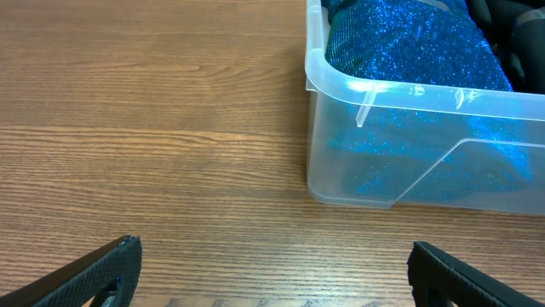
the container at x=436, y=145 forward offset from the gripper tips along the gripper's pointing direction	8.5cm
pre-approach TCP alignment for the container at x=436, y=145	right: 10.1cm, up: 0.2cm
